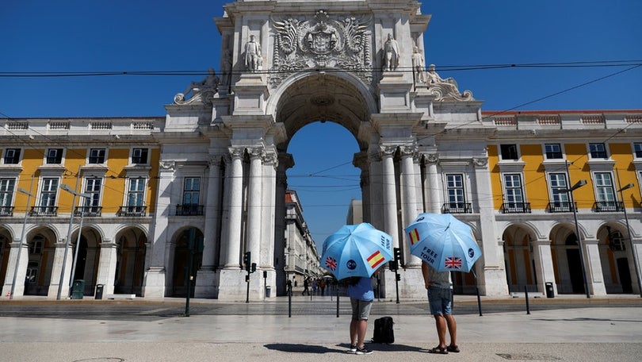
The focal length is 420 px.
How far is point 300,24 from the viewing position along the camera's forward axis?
1315 inches

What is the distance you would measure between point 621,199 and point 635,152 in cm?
425

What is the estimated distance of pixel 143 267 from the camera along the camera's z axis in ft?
120

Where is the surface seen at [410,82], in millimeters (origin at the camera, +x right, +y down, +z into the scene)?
(6413, -7040, 30234)

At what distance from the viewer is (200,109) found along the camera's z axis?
1329 inches

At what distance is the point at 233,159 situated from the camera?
29609mm

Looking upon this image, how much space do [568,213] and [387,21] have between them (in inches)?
789

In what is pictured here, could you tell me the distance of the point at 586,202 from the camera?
104 ft

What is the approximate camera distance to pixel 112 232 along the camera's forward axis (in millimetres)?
32500

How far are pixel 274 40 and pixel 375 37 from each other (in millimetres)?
7878

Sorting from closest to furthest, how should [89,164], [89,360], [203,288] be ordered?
[89,360]
[203,288]
[89,164]

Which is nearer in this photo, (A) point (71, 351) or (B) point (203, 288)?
(A) point (71, 351)

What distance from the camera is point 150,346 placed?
7.80m

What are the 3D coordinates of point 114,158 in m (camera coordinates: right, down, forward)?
(-16.79, -1.84, 34.19)

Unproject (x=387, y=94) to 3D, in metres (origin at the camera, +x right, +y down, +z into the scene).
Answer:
(4.87, -6.31, 30.58)

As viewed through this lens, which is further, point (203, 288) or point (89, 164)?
point (89, 164)

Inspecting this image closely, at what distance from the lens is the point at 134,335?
31.2ft

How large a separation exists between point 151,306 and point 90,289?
54.2ft

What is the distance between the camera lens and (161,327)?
11.4 meters

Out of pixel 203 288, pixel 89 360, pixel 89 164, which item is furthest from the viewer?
pixel 89 164

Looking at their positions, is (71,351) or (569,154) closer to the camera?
(71,351)

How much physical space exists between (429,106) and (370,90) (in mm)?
4858

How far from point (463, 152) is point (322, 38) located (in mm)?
14028
